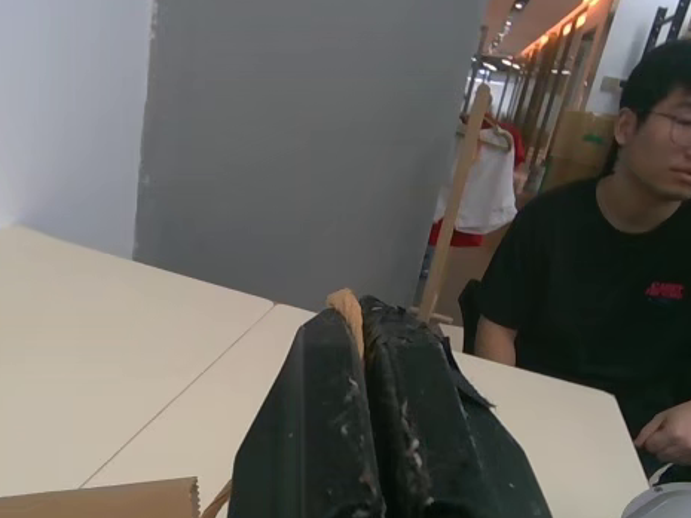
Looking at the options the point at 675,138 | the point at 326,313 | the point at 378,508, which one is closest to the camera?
the point at 378,508

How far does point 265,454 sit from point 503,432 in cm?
2.7

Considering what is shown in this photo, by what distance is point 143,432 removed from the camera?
1.342ft

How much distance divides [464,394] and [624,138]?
3.094 feet

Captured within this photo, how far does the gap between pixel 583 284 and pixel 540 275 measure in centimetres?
6.6

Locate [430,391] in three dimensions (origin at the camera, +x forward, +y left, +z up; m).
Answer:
(0.068, -0.010, -0.015)

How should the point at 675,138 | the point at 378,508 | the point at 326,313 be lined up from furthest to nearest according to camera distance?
the point at 675,138 → the point at 326,313 → the point at 378,508

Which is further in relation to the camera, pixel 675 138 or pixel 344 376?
pixel 675 138

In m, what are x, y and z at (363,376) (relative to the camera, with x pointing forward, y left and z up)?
(0.072, -0.002, -0.014)

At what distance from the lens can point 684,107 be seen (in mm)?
849

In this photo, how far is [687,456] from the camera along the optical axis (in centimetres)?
84.7

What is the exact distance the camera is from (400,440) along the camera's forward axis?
6.2cm

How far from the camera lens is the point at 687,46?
2.821 feet

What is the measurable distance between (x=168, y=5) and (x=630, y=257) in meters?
0.833

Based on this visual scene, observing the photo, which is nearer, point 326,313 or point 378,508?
point 378,508

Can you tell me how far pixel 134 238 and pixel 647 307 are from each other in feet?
2.895

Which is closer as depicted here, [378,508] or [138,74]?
[378,508]

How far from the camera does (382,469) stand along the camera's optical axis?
0.206 ft

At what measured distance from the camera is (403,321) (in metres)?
0.084

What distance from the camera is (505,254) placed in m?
0.983

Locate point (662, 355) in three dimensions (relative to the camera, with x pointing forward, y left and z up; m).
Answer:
(0.943, -0.501, -0.154)

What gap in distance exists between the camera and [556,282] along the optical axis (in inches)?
36.97

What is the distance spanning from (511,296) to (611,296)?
5.86 inches
